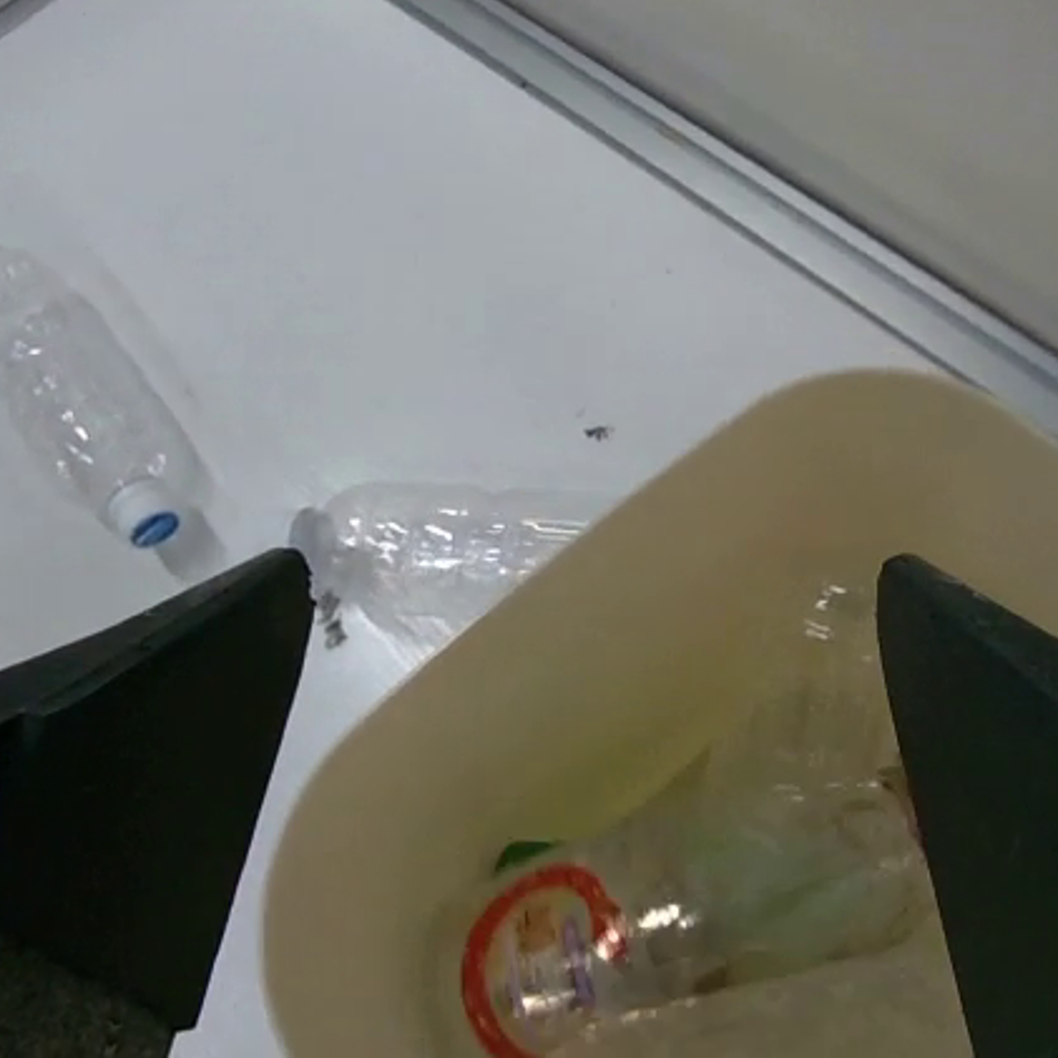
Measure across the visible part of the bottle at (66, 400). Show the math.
Real span ≈ 7.2 cm
Opposite edges: (21, 433), (129, 355)
Apparent span = √((129 − 21)² + (433 − 355)²) = 133 px
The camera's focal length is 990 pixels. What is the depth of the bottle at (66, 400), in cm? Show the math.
Distance from the camera = focal length × real span ÷ apparent span = 990 × 7.2 ÷ 133 = 53.6 cm
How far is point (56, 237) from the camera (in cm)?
63.7
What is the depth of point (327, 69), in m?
0.68
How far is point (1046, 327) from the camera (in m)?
0.52
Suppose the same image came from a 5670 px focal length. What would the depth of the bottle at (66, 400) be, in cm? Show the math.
Distance from the camera = focal length × real span ÷ apparent span = 5670 × 7.2 ÷ 133 = 306.9 cm
